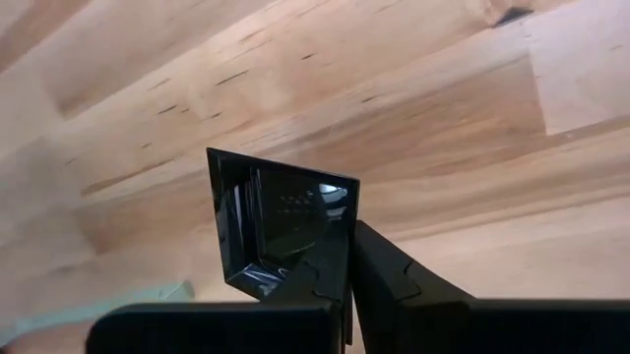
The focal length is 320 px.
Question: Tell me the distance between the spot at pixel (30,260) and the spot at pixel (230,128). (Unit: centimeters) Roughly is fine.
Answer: 25 cm.

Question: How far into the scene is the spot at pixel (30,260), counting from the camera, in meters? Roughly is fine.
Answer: 0.27 m.

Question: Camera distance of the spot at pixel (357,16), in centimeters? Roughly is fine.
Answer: 13 cm.

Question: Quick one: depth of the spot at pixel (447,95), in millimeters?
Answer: 131 mm.

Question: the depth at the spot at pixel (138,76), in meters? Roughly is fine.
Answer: 0.18 m.

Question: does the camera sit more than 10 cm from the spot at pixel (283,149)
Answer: Yep.

